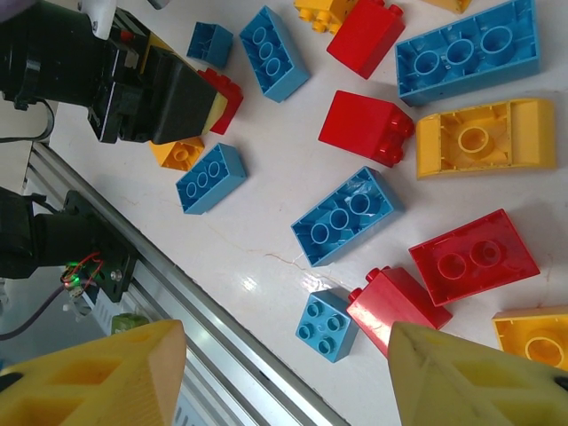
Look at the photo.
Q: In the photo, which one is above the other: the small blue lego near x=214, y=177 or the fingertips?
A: The small blue lego near x=214, y=177
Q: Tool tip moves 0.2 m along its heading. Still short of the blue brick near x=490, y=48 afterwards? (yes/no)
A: No
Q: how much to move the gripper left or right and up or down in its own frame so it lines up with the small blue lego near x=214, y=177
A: 0.059 m left; 0.030 m down
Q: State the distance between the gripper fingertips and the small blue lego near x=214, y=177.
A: Around 0.208 m
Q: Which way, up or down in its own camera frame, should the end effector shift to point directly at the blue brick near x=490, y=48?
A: Up
